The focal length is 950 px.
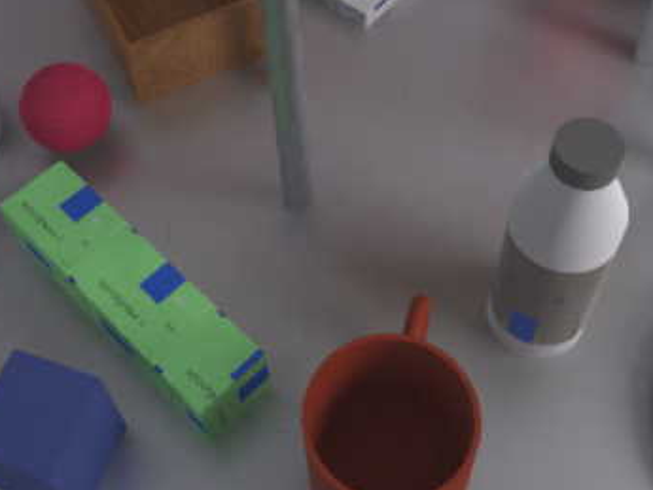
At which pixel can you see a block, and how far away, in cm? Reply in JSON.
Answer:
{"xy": [46, 434], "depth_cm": 44.6}

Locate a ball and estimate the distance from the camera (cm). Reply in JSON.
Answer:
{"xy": [65, 106], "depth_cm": 56.4}

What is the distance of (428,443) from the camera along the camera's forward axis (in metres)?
0.50

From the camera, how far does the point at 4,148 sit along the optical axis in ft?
2.01

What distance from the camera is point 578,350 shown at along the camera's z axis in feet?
1.74

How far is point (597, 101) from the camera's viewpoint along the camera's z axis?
617 mm

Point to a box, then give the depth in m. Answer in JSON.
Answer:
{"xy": [139, 299], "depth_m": 0.507}

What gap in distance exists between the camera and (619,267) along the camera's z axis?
0.56 meters
